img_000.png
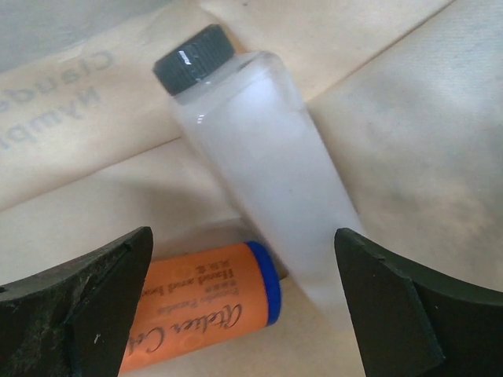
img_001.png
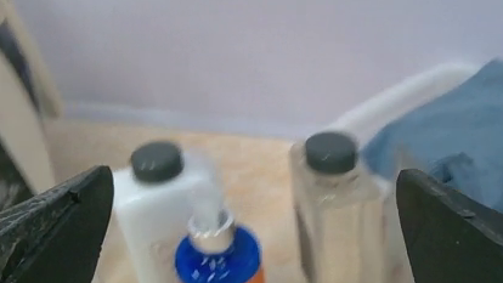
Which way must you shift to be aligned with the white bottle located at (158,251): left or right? left
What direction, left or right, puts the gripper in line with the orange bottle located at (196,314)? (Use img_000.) left
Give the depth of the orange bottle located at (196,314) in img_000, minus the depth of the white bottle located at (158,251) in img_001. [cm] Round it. -18 cm
